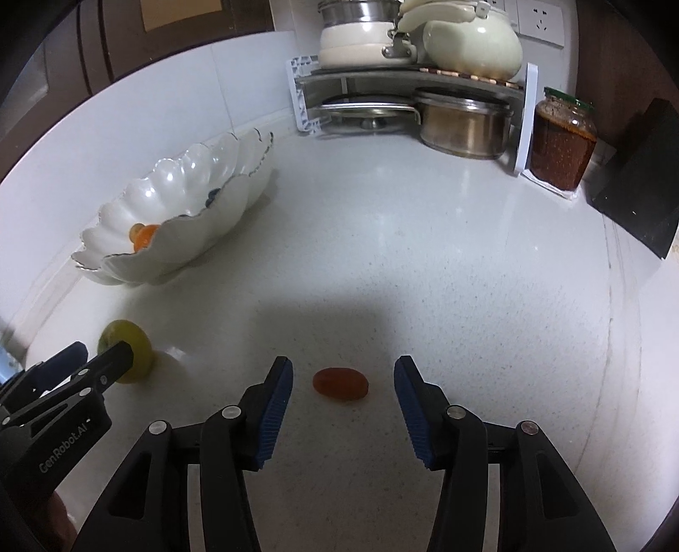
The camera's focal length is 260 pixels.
depth reading for the tomato at <340, 383>: 13.3 cm.
camera range to point <252, 93>: 36.8 cm.
lens-to-point <240, 334> distance: 17.3 cm.
the rack at <524, 128> depth from viewpoint: 21.7 cm.
